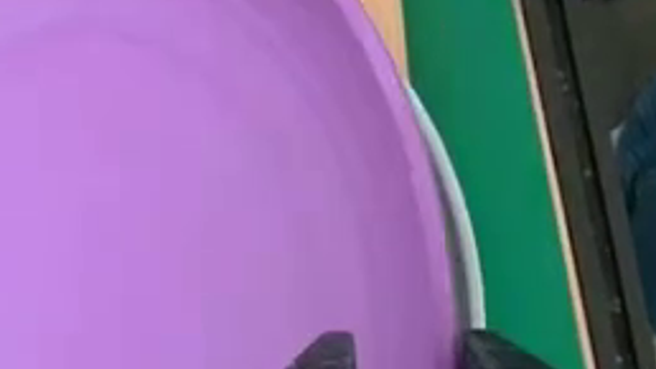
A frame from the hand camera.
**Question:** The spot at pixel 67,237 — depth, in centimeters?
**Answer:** Around 17.3 centimeters.

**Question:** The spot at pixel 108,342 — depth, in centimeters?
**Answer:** Around 16.7 centimeters.

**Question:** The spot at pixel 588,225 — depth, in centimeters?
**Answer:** Around 26.0 centimeters.

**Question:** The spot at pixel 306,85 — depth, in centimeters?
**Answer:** Around 14.8 centimeters.

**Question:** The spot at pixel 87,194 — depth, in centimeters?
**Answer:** Around 17.2 centimeters.

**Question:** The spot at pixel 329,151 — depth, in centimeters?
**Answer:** Around 14.8 centimeters.

